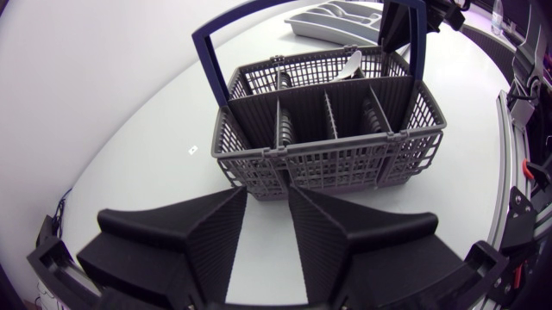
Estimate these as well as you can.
**Question:** Between the point at x=153, y=204 and the spoon at x=350, y=64, how far is it?
**Answer:** 38.1 cm

**Question:** Tell me how far it is between the point at x=162, y=177 and the point at x=216, y=290.
**Answer:** 32.8 cm

**Question:** between the spoon at x=350, y=64 and the point at x=162, y=177 which is further from camera
**Answer:** the point at x=162, y=177

**Question:** The point at x=361, y=196 closer than the point at x=153, y=204? True or false?
**Answer:** true

**Question:** How far does the point at x=272, y=302 sit from the point at x=239, y=205?
**Answer:** 17.0 cm

**Question:** Along the viewing direction, how far away is the point at x=239, y=205?
**Answer:** 9.7 cm

